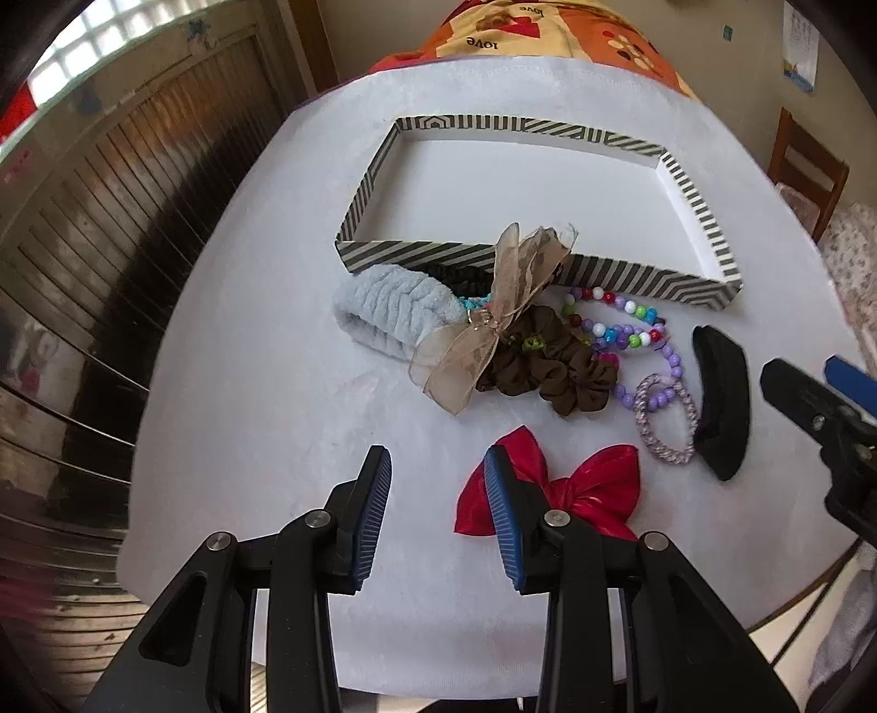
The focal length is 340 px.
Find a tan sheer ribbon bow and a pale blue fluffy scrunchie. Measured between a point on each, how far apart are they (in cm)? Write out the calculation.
Tan sheer ribbon bow: pixel (452, 355), depth ≈ 18.5 cm
Pale blue fluffy scrunchie: pixel (388, 307), depth ≈ 19.8 cm
Difference across the image ≈ 4.7 cm
Depth difference = 19.8 − 18.5 = 1.3 cm
Distance = √(difference across the image² + depth difference²) = √(4.7² + 1.3²) = 4.9 cm
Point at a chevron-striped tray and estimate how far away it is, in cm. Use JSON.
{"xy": [443, 184], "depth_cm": 29.7}
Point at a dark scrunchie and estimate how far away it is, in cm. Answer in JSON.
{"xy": [568, 374], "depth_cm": 18.2}
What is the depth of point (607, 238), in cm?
25.6
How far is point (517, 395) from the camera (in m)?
0.20
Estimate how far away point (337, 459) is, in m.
0.20
